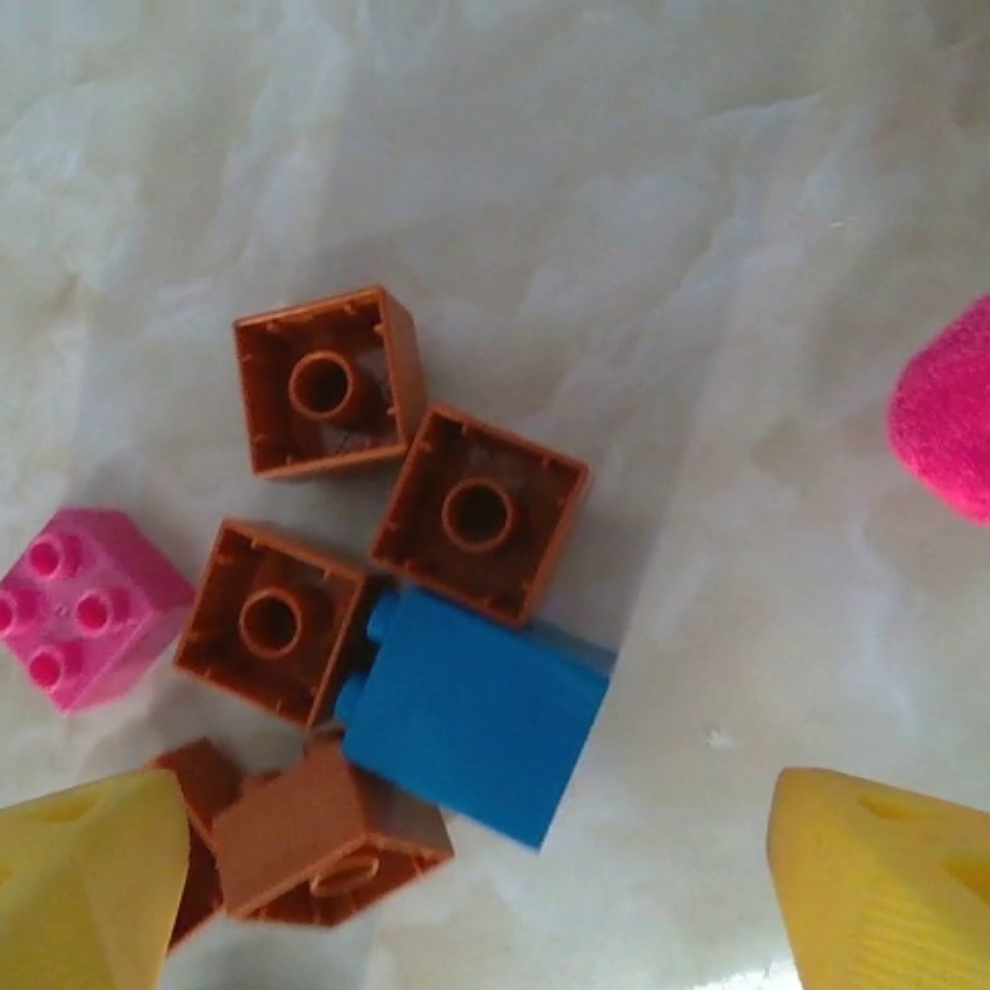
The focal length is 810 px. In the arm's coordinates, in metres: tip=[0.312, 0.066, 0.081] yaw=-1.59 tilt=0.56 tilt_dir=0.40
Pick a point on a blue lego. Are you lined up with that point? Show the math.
Blue lego: at (471, 712)
Spot straight below the gripper: (541, 731)
Gap right in the picture ≈ -0.012 m
Gap up in the picture ≈ 0.003 m
Picture right, in the arm's axes = (cos(yaw), sin(yaw)) = (cos(-1.59), sin(-1.59)) = (-0.019, -1.000)
Picture up, in the arm's axes = (-sin(yaw), cos(yaw)) = (1.000, -0.019)
Move = gap right · picture right + gap up · picture up = -0.012 · (-0.019, -1.000) + 0.003 · (1.000, -0.019) = (0.003, 0.012) m
New position = tip + move = (0.312, 0.066) + (0.003, 0.012) = (0.315, 0.078) m
Length of the move = √(0.003² + 0.012²) = 0.012 m
Lined up (within 0.02 m)? 0.012 < 0.02, so yes
